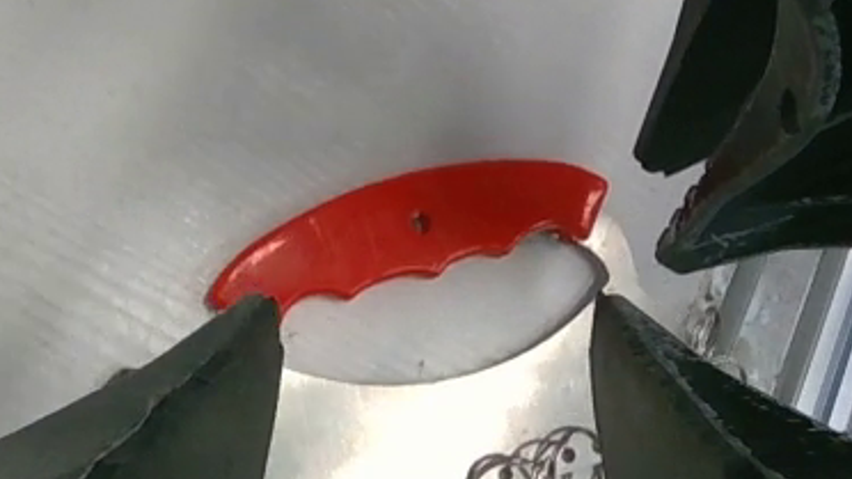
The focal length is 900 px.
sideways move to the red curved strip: 0.7 centimetres left.
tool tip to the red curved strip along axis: 7.4 centimetres.
